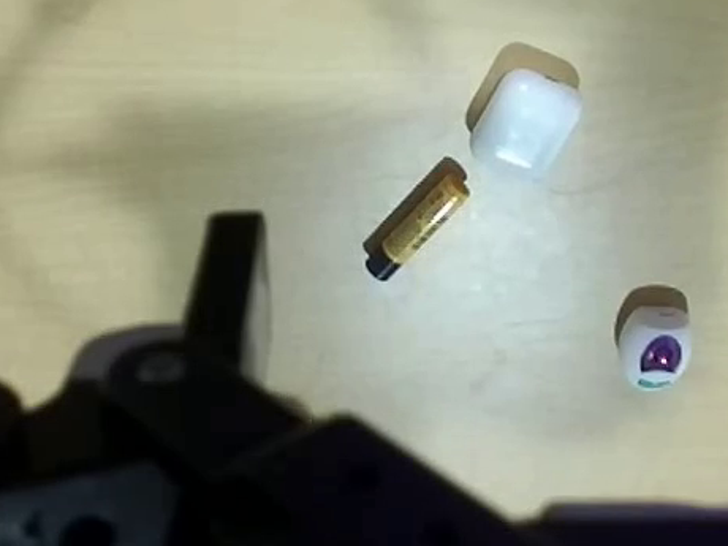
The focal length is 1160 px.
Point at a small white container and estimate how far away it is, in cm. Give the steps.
Location: (527, 122)
Edge pixels: (505, 166), (549, 78)
Size in pixels = √((549 − 505)² + (166 − 78)²) = 98 px
True size ≈ 4.8 cm
Distance from the camera = focal length × true size ÷ size in pixels = 1160 × 4.8 ÷ 98 = 56.8 cm
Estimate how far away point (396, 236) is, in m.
0.601
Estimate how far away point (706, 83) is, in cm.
57.6
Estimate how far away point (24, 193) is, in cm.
59.7
